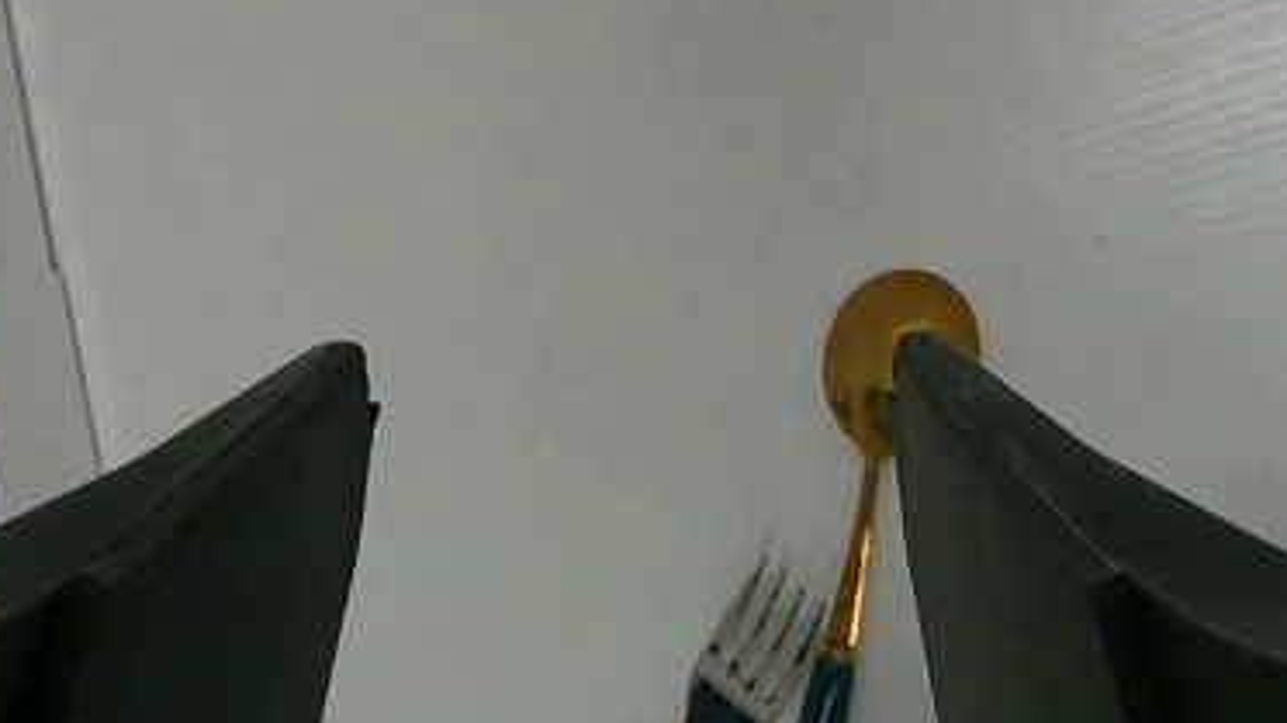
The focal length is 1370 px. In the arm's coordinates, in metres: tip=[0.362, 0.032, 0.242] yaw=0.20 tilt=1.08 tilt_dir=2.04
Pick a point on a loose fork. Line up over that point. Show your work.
Loose fork: pixel (735, 697)
Going straight down, the gripper lands at: (1056, 368)
Error right in the image ≈ -0.090 m
Error up in the image ≈ -0.088 m
Image right, in the arm's axes = (cos(yaw), sin(yaw)) = (cos(0.20), sin(0.20)) = (0.980, 0.199)
Image up, in the arm's axes = (-sin(yaw), cos(yaw)) = (-0.199, 0.980)
Move = error right × image right + error up × image up = -0.090 × (0.980, 0.199) + (-0.088) × (-0.199, 0.980) = (-0.071, -0.104) m
New position = tip + move = (0.362, 0.032) + (-0.071, -0.104) = (0.291, -0.072) m
Distance to move = √((-0.071)² + (-0.104)²) = 0.126 m
Lined up to begin with (within 0.02 m)? 0.126 ≥ 0.02, so no
